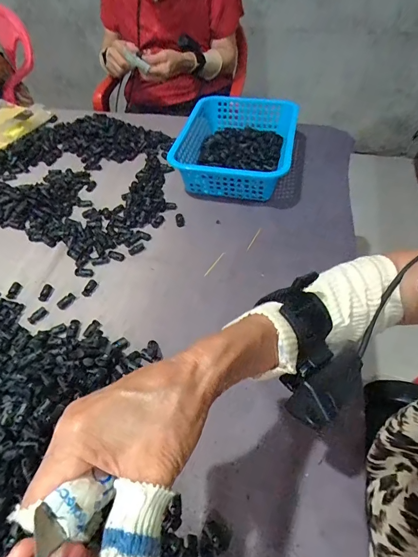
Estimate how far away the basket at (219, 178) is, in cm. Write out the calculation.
Edge pixels: (167, 153), (292, 153)
True size ~ 25.9 cm
Size in the image = 292 - 167 = 125 px
Focal length ~ 350 px
Depth = focal length * true size / size in the image = 350 * 25.9 / 125 = 72.5 cm
